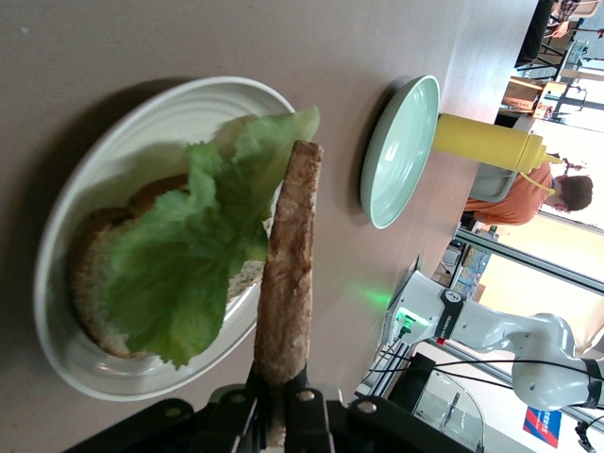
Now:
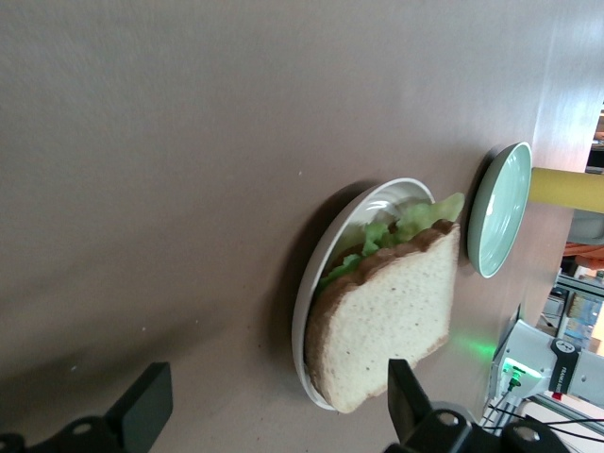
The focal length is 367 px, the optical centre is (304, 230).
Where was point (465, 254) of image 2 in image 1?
[358, 200]
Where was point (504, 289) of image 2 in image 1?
[403, 240]
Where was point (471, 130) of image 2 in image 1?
[370, 47]
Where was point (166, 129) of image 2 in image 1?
out of view
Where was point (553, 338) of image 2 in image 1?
[444, 288]
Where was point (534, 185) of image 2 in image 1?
[441, 131]
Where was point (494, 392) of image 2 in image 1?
[386, 338]
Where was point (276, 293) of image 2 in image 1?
[9, 239]
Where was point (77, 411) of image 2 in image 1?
out of view
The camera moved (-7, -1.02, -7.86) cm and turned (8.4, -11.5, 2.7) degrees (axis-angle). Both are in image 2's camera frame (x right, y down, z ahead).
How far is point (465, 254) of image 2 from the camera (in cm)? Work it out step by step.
Match in image 1: (358, 200)
Lens distortion: small
Corrected for the turn = (358, 200) rotated by (-8.4, 11.5, -2.7) degrees = (436, 249)
Shift in x = 436 - 465 = -29 px
Pixels from centre = 436 - 304 = 132 px
Depth = (focal length * move right - pixels from centre * move ahead) / shift = (367 * (-7) - 132 * (-7.86)) / (-29) = (-2569 - (-1037.52)) / (-29) = -1531.48 / (-29) = 52.8 cm
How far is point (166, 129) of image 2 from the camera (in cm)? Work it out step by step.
Match in image 1: out of view, so can't triangulate
Estimated depth: about 16.6 cm
